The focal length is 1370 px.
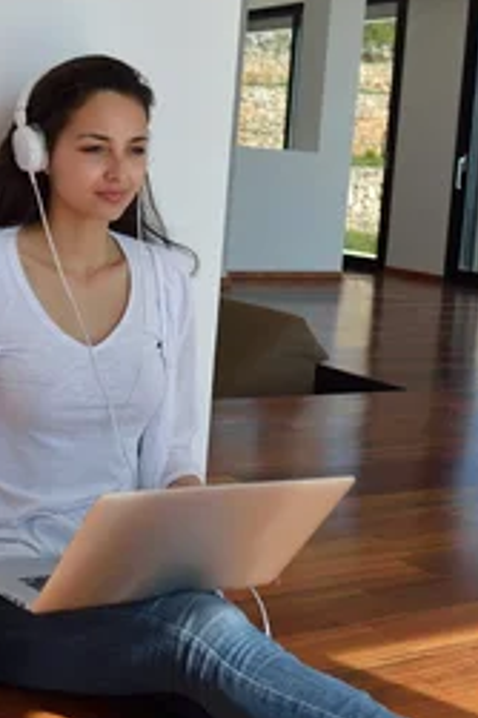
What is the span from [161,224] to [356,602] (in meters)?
0.81

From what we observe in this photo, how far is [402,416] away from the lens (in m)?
4.62

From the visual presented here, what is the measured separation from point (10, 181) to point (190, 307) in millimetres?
347

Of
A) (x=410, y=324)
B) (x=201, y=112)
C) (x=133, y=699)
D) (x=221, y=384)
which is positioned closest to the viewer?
(x=133, y=699)

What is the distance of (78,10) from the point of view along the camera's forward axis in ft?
7.55

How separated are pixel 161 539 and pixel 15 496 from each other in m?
0.44

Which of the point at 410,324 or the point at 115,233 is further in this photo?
the point at 410,324

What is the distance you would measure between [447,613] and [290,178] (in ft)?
24.7

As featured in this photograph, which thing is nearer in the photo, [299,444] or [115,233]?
[115,233]

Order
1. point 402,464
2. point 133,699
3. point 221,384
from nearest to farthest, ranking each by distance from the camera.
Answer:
point 133,699
point 402,464
point 221,384

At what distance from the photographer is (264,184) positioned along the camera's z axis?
9723mm

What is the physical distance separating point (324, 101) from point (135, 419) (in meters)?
8.10

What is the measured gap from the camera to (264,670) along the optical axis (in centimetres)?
162

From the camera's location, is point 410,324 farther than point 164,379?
Yes

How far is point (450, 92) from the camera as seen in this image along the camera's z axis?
11030mm

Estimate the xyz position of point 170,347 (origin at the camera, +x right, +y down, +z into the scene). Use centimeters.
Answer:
(-11, -2, 214)

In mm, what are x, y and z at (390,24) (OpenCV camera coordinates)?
(1318, -2909, 11797)

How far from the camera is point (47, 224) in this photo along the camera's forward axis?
2.07 m

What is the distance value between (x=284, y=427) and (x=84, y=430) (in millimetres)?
2165

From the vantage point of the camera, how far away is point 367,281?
411 inches

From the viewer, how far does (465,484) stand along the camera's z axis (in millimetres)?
3673

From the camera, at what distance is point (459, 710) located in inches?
82.1

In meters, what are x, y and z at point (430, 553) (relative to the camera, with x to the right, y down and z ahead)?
(0.41, 0.42, 2.96)
